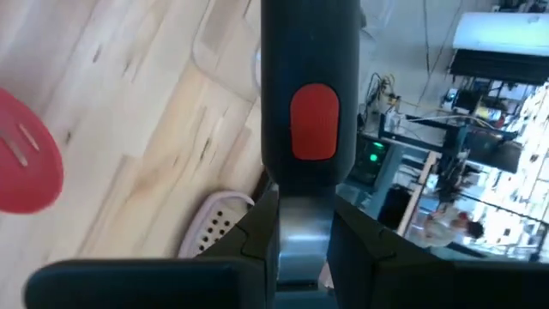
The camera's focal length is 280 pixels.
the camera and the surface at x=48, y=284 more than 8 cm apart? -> no
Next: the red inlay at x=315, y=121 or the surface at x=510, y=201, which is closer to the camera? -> red inlay at x=315, y=121
